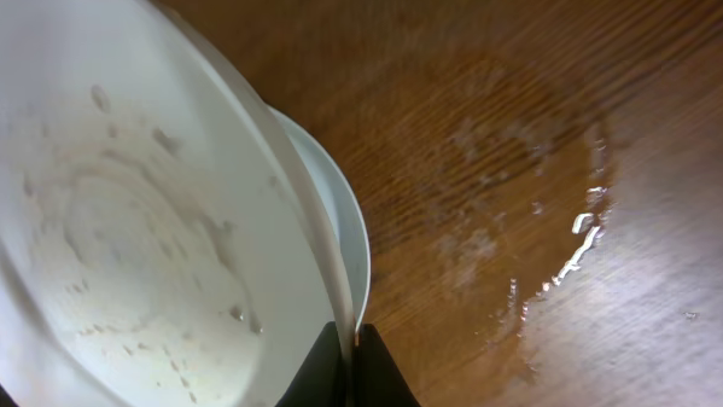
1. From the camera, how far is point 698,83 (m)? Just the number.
0.213
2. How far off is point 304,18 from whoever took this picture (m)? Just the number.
0.209
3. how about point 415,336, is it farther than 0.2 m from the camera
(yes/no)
yes
